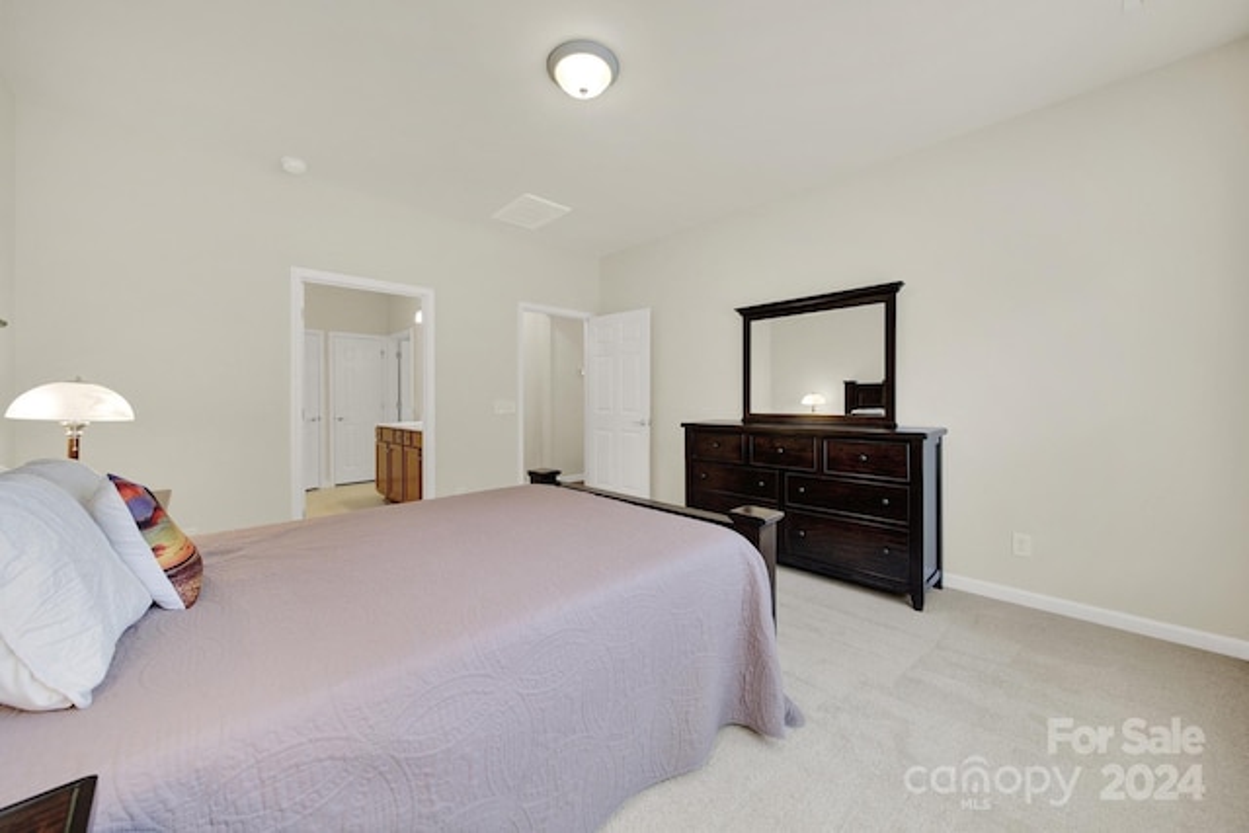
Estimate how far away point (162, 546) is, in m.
1.238
